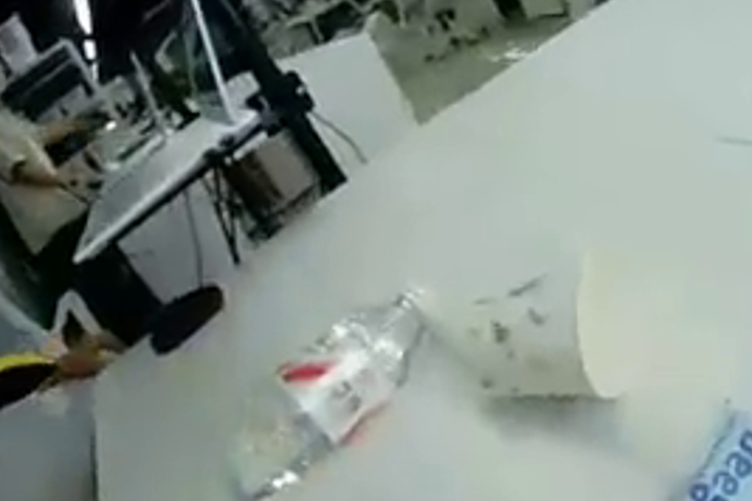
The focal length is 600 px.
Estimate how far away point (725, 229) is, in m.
0.34
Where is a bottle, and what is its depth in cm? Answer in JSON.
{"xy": [342, 381], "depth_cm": 33.8}
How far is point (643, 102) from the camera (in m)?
0.53
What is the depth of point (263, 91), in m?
0.79
